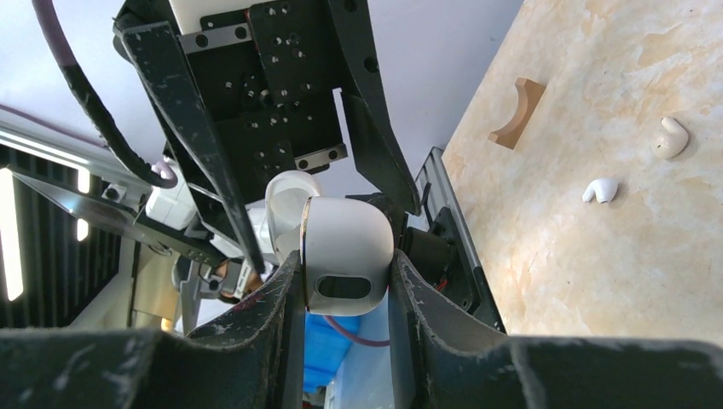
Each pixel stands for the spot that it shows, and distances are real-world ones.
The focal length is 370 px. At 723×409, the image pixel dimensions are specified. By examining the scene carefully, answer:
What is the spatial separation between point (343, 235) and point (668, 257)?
0.206 metres

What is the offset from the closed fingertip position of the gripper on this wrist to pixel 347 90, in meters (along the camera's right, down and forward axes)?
(-0.004, -0.082, 0.046)

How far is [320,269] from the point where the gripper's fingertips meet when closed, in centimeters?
3.4

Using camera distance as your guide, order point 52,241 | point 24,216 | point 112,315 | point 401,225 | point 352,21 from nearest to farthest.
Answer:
1. point 352,21
2. point 401,225
3. point 24,216
4. point 52,241
5. point 112,315

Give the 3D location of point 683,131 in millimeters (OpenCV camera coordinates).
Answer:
(197, -46, 223)

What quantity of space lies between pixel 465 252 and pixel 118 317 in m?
4.376

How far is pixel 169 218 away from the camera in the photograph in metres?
0.469

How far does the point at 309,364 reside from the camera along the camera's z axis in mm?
819

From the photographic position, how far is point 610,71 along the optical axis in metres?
0.310

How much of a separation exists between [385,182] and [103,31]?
2.338 ft

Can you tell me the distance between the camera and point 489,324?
35.2 cm

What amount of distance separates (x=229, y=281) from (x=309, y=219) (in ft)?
2.804

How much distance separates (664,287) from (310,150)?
0.219 m

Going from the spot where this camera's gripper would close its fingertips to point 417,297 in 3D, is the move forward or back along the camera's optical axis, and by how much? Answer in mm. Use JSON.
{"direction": "back", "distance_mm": 53}

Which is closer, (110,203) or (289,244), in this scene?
(289,244)

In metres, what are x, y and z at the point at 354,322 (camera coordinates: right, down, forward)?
(-0.016, 0.244, 0.780)

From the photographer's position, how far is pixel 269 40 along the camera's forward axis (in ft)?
0.623

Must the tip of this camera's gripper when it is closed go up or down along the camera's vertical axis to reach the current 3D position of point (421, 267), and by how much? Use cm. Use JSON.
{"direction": "down", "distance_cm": 5.2}

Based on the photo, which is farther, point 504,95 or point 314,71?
point 504,95

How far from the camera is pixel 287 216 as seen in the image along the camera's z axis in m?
0.132

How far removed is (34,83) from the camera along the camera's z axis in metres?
0.695

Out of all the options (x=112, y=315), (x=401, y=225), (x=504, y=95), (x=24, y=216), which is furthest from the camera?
(x=112, y=315)

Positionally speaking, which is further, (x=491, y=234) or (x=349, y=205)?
(x=491, y=234)

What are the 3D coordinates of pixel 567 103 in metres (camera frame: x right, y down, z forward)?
(0.199, -0.100, 0.354)

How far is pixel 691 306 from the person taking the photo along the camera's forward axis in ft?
0.625

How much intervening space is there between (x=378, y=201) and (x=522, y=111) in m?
0.194

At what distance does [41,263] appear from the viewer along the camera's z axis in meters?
2.891
